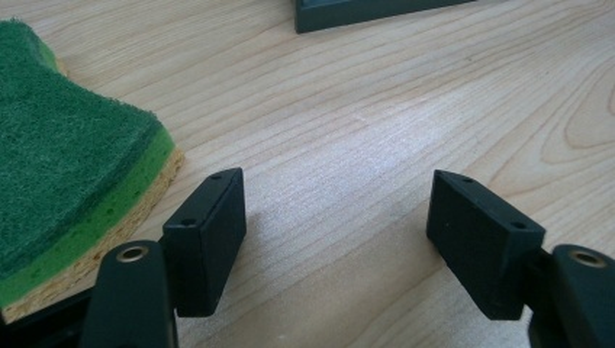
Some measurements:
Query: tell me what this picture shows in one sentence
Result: two dark gripper fingers are open above a light wood-grain surface, with a green and tan sponge on the left and part of a dark object at the top edge.
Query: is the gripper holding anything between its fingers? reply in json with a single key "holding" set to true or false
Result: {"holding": false}
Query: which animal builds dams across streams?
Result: the beaver
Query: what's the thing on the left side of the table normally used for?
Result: scrubbing and cleaning dishes
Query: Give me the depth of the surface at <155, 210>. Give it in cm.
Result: 11 cm
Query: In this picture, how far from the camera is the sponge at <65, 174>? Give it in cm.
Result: 9 cm
